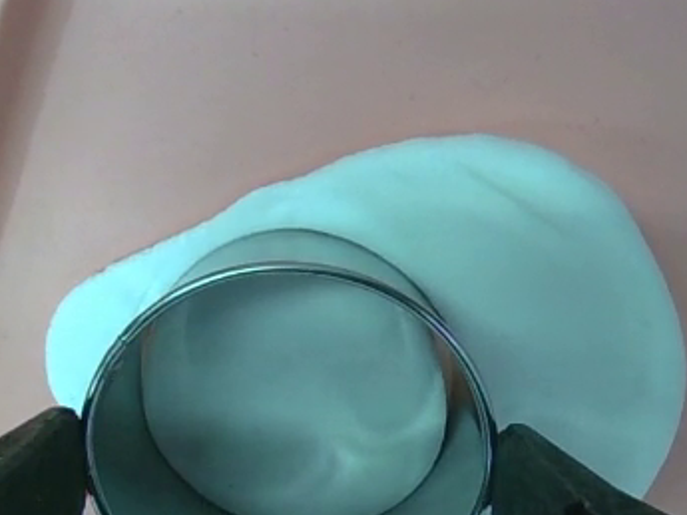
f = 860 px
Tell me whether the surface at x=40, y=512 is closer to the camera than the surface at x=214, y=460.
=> Yes.
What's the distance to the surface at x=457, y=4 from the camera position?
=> Approximately 0.16 meters.
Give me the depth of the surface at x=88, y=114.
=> I'd estimate 0.17 meters.
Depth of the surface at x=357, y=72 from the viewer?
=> Its depth is about 0.17 meters.
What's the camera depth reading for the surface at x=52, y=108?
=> I'd estimate 0.17 meters.
